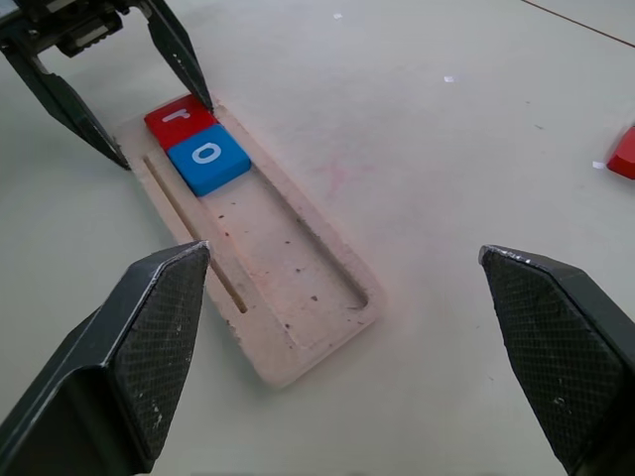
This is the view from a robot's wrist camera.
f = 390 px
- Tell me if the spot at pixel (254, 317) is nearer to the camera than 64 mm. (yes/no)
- no
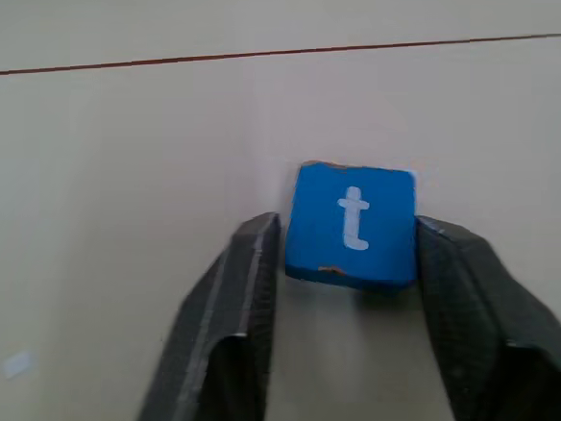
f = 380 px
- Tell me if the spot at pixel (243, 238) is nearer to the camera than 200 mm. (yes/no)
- yes
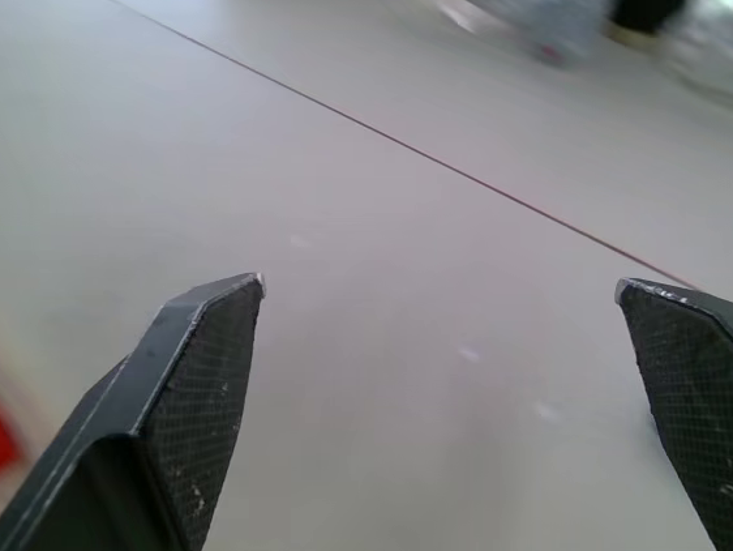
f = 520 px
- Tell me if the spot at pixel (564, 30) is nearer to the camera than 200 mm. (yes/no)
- no
